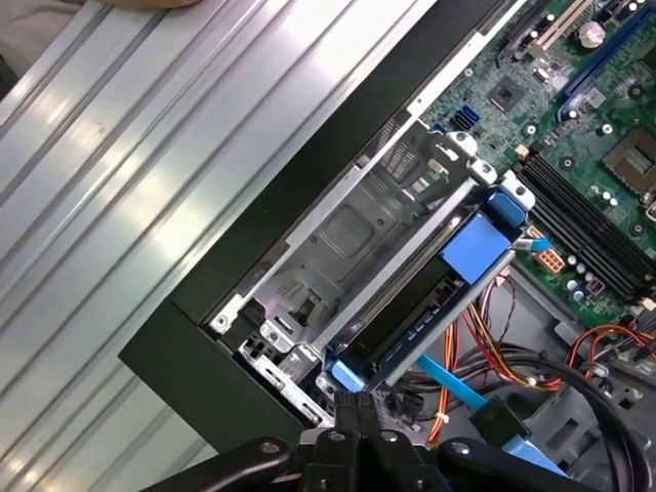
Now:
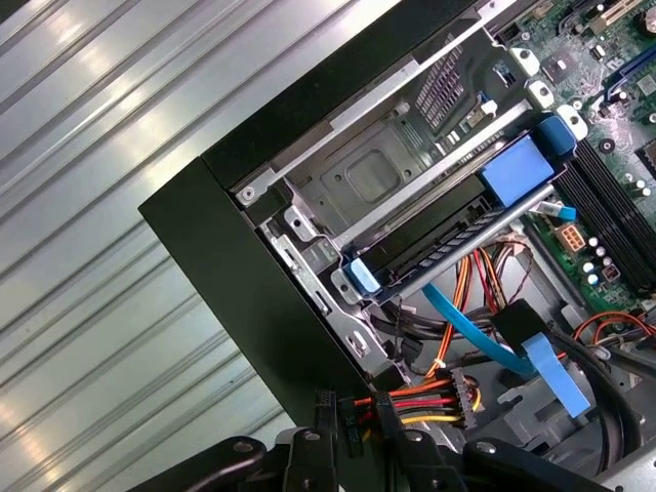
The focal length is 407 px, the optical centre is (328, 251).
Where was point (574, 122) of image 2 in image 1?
[521, 193]
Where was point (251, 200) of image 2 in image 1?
[225, 327]
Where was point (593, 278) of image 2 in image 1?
[579, 294]
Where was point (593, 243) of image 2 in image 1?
[572, 261]
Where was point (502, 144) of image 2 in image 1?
[458, 219]
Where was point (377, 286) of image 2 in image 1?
[361, 384]
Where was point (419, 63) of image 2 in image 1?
[361, 167]
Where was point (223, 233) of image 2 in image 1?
[204, 366]
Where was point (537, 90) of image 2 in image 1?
[480, 168]
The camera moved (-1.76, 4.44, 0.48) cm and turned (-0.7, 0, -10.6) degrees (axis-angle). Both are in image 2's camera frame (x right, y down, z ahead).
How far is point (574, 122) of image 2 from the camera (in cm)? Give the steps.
In image 1: (521, 193)
Lens distortion: small
Corrected for the turn = (521, 193) rotated by (0.7, 0, 10.6) degrees = (529, 225)
Disparity in y = 225 - 122 = 103 px
Pixels from centre = 225 - 251 = -26 px
Depth = (focal length × move down - pixels from centre × move ahead) / disparity = (407 × 4.44 - (-26) × 0.48) / 103 = (1807.08 - (-12.48)) / 103 = 1819.56 / 103 = 17.7 cm
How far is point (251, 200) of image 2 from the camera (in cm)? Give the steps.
In image 1: (225, 327)
Lens distortion: small
Corrected for the turn = (225, 327) rotated by (0.7, 0, 10.6) degrees = (213, 302)
Disparity in y = 302 - 200 = 102 px
Pixels from centre = 302 - 251 = 51 px
Depth = (focal length × move down - pixels from centre × move ahead) / disparity = (407 × 4.44 - 51 × 0.48) / 102 = (1807.08 - 24.48) / 102 = 1782.6 / 102 = 17.5 cm
